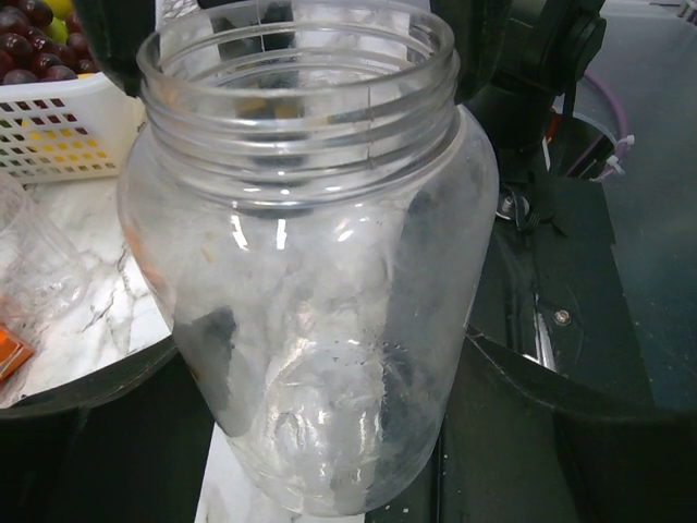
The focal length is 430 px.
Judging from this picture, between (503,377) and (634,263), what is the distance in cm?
28.1

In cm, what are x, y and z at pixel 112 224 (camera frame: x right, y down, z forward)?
(-18.7, -3.3, 33.1)

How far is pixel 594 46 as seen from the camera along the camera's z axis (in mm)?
277

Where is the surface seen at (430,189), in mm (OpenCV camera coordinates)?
(11, -11, 60)

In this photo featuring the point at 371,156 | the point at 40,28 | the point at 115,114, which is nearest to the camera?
the point at 371,156

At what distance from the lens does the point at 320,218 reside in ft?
0.181

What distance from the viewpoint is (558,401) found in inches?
2.83

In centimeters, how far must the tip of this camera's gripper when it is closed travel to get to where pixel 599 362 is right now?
20.1

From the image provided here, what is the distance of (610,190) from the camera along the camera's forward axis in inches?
13.76

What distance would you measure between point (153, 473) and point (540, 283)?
273mm

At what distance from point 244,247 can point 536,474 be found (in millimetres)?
59

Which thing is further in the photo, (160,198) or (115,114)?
(115,114)

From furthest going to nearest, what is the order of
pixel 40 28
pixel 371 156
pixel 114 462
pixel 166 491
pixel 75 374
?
pixel 40 28, pixel 75 374, pixel 166 491, pixel 114 462, pixel 371 156

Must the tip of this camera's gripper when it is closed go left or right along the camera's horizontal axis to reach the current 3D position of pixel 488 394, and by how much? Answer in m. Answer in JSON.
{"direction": "right", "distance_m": 0.036}

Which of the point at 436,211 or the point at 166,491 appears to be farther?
the point at 166,491

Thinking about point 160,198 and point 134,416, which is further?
point 134,416

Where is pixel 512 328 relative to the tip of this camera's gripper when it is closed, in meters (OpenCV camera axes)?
(0.112, 0.022, 0.131)

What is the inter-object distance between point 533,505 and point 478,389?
0.098 ft

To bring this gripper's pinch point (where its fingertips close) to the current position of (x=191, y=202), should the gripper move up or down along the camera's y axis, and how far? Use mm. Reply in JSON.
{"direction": "up", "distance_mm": 28}

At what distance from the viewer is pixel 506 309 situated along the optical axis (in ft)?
0.945

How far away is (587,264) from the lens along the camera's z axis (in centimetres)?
30.5

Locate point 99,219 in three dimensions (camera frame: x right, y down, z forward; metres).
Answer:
(-0.199, -0.037, 0.334)

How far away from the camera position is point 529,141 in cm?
35.4

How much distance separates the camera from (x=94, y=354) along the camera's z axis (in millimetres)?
268

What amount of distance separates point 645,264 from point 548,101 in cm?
14.1

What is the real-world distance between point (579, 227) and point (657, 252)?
0.184ft

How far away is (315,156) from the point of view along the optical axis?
0.176ft
